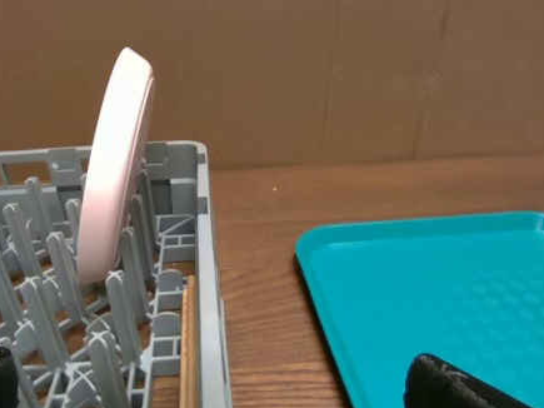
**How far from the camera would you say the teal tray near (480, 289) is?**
35.3 cm

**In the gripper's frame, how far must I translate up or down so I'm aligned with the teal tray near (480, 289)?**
down by 13.2 cm

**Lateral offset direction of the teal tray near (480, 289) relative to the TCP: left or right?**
right

